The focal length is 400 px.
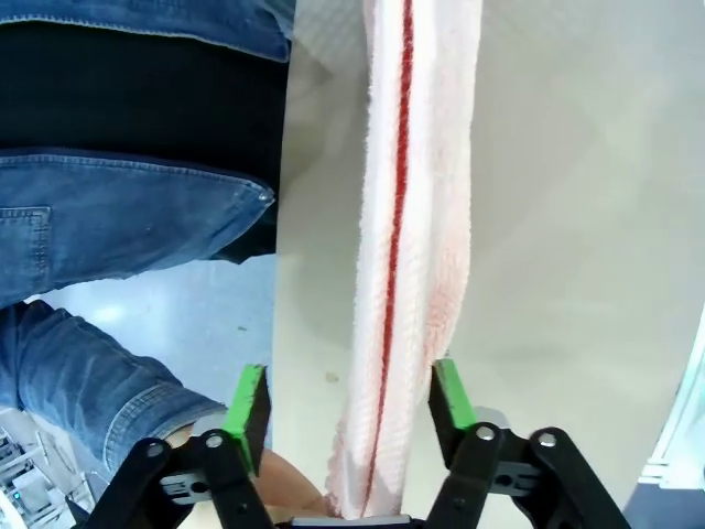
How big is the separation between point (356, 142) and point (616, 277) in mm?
371

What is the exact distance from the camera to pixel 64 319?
0.30 metres

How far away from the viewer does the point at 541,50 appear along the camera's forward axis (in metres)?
0.40

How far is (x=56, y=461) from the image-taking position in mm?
2906

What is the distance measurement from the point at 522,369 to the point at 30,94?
0.59 metres

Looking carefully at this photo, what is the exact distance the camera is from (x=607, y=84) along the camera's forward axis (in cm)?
37.4

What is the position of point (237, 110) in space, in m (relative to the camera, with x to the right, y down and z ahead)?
(-0.132, -0.186, 0.427)

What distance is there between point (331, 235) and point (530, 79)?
1.077 ft

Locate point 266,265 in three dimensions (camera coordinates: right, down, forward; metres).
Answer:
(-0.348, -0.024, 1.615)

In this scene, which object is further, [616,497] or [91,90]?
[616,497]

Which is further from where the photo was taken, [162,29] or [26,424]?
[26,424]

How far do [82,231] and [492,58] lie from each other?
0.48 metres

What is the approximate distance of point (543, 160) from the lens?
16.66 inches

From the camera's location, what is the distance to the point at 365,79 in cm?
48.1

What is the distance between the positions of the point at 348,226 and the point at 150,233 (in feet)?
0.84

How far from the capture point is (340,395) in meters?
0.57

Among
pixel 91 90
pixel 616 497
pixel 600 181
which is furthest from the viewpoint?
pixel 616 497

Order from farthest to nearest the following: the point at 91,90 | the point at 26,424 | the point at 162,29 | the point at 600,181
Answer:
the point at 26,424, the point at 600,181, the point at 162,29, the point at 91,90

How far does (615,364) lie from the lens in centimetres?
42.5

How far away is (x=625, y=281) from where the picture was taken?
0.41 meters

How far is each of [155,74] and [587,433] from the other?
2.182 feet

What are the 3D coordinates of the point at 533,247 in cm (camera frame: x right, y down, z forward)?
(21.9, -2.8, 44.5)

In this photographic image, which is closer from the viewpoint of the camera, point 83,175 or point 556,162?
point 83,175
